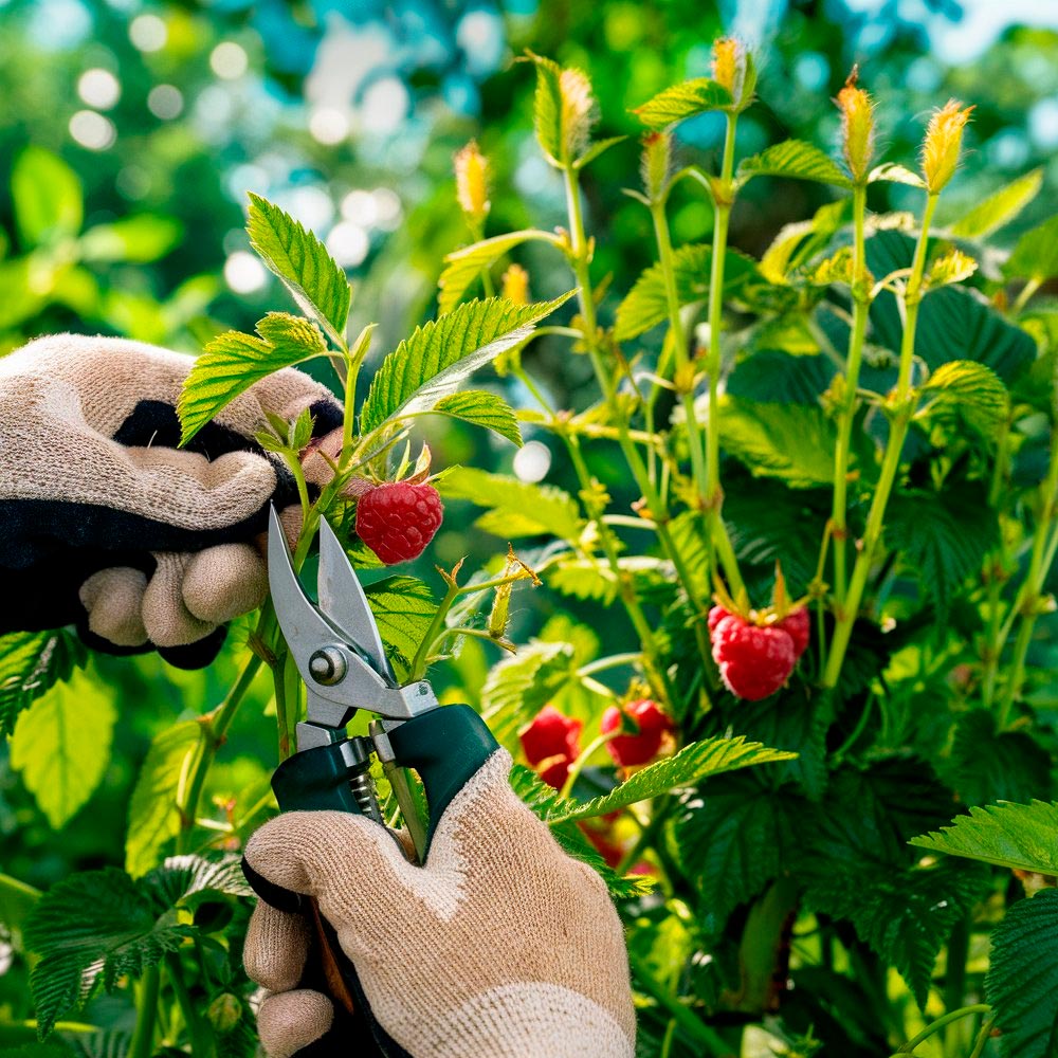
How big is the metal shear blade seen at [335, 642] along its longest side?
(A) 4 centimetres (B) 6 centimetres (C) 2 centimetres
(B)
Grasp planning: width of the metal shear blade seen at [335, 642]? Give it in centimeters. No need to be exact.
2 centimetres
